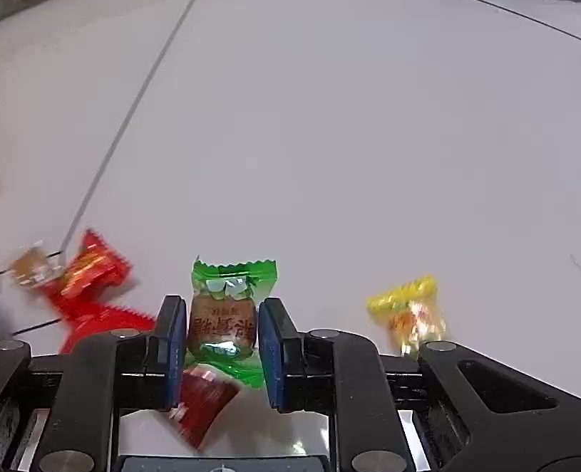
Q: The spot at column 562, row 195 nearer to the lens than the spot at column 89, row 169? Reply YES or NO.
A: YES
Q: The spot at column 301, row 237 nearer to the lens than the spot at column 194, row 92? Reply YES or NO.
A: YES
Q: The spot at column 165, row 98 nearer to the lens than the spot at column 339, row 313? Reply YES or NO.
A: NO
Q: Give the depth of the spot at column 353, row 274 relative to the camera. A rough figure will do.
A: 0.26 m
Q: Distance from the spot at column 353, row 274 to the spot at column 301, row 237? A rough figure will do.
A: 0.04 m
Q: Q: distance between the spot at column 562, row 195 and the spot at column 339, row 313? A rough figure will do.
A: 0.14 m
Q: Now find how far the spot at column 89, row 169 is from the spot at column 194, row 92. A rough figure will do.
A: 0.09 m
